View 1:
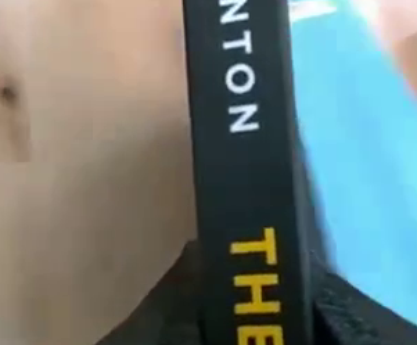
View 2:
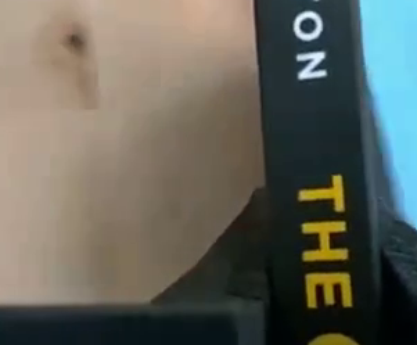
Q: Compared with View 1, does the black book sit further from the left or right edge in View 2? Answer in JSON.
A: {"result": "left"}
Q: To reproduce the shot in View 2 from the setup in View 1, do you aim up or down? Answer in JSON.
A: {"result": "down"}
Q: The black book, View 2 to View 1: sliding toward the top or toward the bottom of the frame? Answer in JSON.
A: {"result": "toward the bottom"}
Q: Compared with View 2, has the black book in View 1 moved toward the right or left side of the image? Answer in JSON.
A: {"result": "left"}
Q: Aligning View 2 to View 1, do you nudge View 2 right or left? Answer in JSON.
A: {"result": "left"}
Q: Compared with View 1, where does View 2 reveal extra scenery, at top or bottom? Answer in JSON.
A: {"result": "bottom"}
